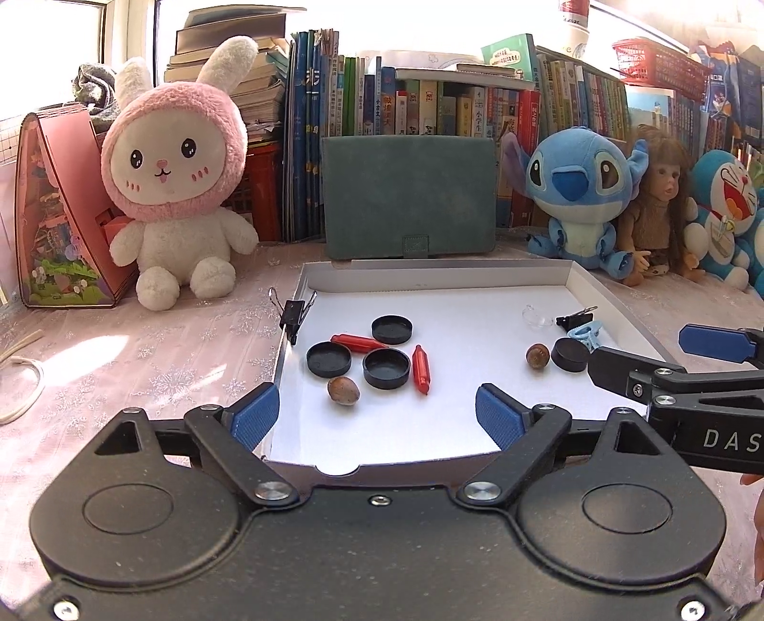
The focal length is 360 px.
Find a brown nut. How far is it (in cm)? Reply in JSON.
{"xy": [343, 390], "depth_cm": 22.3}
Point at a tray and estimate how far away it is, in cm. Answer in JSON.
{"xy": [430, 286], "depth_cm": 36.4}
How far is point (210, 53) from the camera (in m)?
0.36
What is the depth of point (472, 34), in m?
0.54
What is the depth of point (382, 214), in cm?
41.5
